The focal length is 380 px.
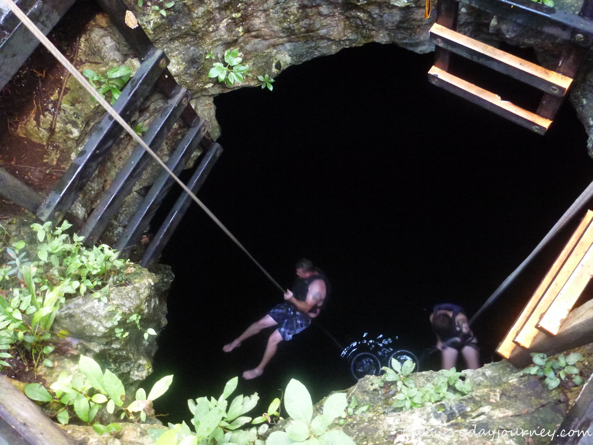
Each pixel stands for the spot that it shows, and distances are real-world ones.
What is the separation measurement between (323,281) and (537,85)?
8.46 feet

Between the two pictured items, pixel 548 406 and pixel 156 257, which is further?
pixel 156 257

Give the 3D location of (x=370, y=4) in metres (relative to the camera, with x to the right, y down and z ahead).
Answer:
(0.75, -2.23, 3.88)

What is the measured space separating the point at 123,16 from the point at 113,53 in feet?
1.48

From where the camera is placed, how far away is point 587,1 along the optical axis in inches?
90.5

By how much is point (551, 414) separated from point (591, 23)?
91.9 inches

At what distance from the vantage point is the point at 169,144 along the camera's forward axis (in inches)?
153

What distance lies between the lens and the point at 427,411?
2.22 meters

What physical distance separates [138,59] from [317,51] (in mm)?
2100

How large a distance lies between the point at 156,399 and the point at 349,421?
84.1 inches

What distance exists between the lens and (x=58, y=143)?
3.13 m

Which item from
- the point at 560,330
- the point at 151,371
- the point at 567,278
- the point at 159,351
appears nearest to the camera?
the point at 560,330

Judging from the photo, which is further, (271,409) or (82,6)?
(82,6)

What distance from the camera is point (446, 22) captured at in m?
3.14

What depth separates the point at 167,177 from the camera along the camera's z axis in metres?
3.65

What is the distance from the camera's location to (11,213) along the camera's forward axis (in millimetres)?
2883

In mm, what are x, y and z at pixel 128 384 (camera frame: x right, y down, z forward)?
(-1279, 1231, 2881)

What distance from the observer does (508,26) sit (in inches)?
120

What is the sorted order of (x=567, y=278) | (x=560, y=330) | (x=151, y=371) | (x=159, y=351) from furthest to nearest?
(x=159, y=351) → (x=151, y=371) → (x=567, y=278) → (x=560, y=330)

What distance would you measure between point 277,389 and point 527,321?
2.51 meters

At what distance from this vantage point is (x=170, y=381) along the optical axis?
201 cm

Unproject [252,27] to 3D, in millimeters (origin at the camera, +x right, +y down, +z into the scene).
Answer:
(-463, -2024, 3945)

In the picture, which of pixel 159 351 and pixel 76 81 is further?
pixel 159 351
